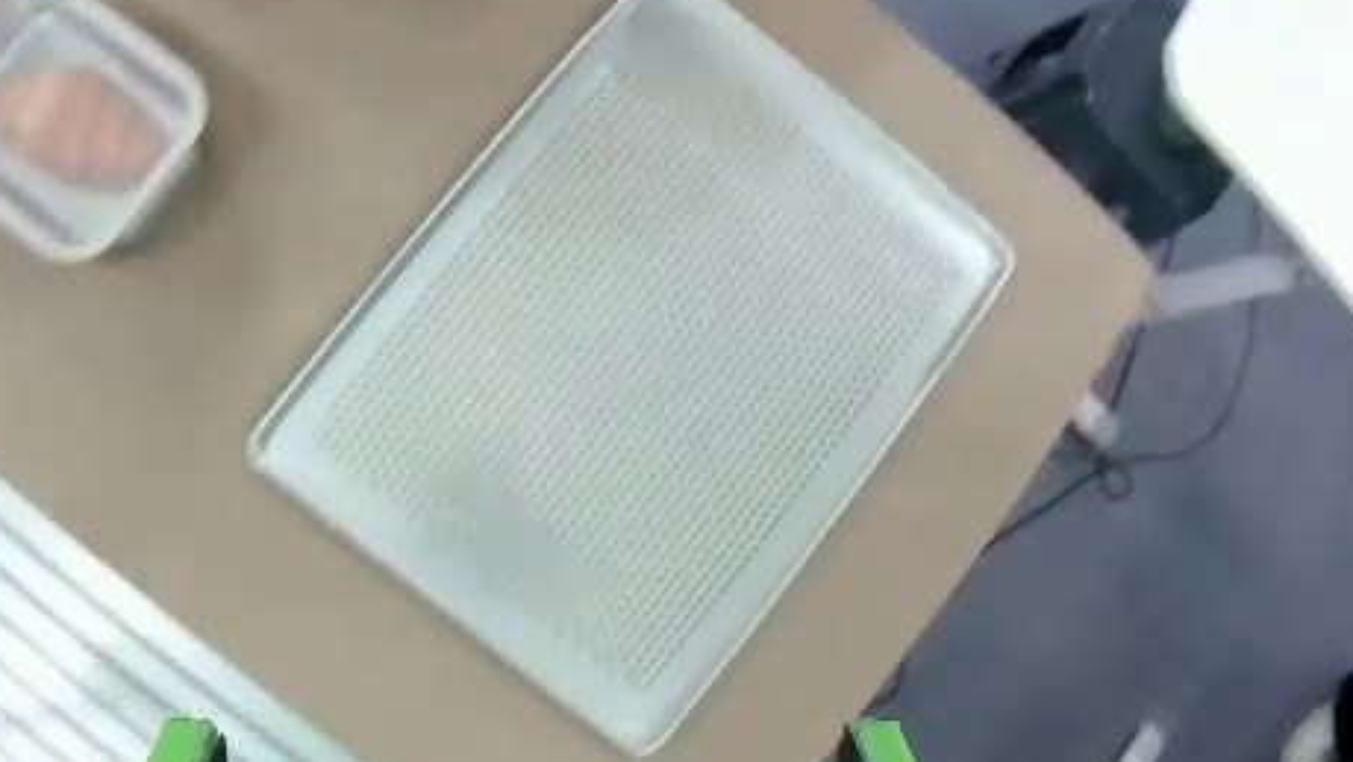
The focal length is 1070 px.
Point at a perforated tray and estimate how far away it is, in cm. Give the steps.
Position in the image: (657, 336)
Endpoints: (444, 197), (839, 513)
Size in the image = √((839 − 444)² + (513 − 197)²) = 506 px
True size ≈ 30.9 cm
Distance = focal length × true size / size in the image = 1070 × 30.9 / 506 = 65.3 cm
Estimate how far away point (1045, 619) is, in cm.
156.3
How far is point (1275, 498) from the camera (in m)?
1.590
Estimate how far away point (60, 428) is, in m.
0.617
